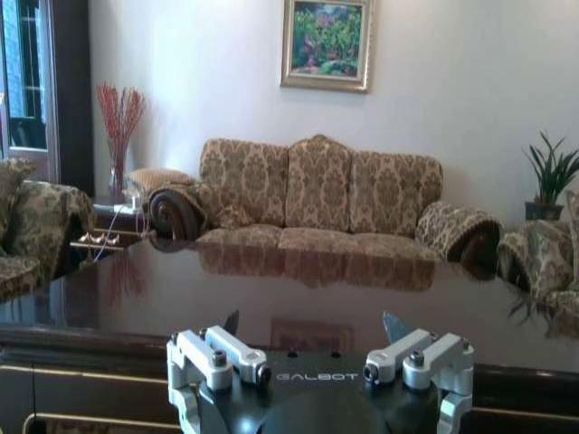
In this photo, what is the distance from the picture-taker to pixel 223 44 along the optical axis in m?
2.709

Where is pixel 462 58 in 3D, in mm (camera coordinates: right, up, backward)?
(1527, 1110, -2620)

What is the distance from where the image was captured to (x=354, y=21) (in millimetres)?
2626

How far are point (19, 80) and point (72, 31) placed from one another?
0.526 metres

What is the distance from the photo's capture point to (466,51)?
2614 millimetres

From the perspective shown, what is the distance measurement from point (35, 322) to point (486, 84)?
3.253 meters

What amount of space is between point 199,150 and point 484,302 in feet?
8.071

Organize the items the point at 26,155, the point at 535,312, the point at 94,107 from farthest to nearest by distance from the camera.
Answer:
the point at 94,107
the point at 26,155
the point at 535,312

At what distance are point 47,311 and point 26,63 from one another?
8.405 feet

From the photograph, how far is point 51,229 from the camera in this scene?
1398 mm

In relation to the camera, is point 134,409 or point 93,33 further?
point 93,33

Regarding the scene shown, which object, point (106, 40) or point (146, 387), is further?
point (106, 40)

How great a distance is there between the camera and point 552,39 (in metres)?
2.567

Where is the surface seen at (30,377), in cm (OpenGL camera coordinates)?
(-67.0, -29.6, -74.7)

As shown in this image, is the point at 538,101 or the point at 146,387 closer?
the point at 146,387

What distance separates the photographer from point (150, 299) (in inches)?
35.07

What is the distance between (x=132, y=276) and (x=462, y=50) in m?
2.925

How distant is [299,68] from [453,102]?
1419 millimetres

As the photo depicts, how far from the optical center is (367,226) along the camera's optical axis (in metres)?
2.406

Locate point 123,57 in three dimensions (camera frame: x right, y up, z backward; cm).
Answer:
(-160.2, 117.8, -276.3)

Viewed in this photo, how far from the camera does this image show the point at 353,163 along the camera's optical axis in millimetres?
2492

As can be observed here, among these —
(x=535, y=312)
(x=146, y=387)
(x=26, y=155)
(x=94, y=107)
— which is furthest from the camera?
(x=94, y=107)

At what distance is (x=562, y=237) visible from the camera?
1.532 m
